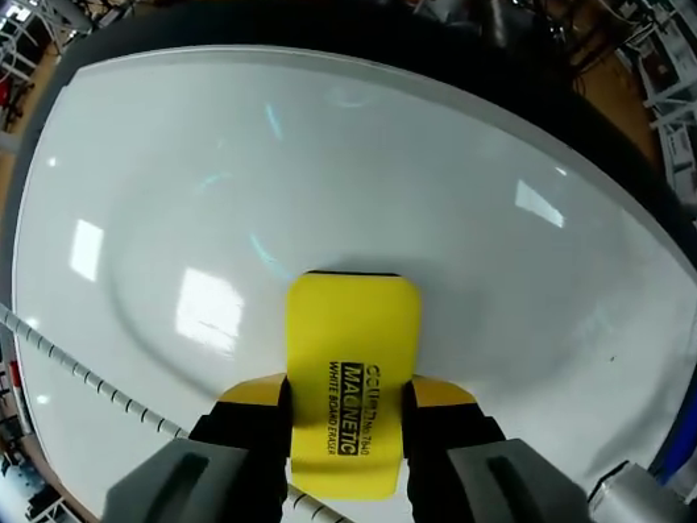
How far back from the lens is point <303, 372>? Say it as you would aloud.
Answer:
nine centimetres
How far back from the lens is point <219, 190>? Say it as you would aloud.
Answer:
twelve centimetres
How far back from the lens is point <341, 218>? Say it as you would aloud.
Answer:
twelve centimetres
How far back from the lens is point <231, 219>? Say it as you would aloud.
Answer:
twelve centimetres
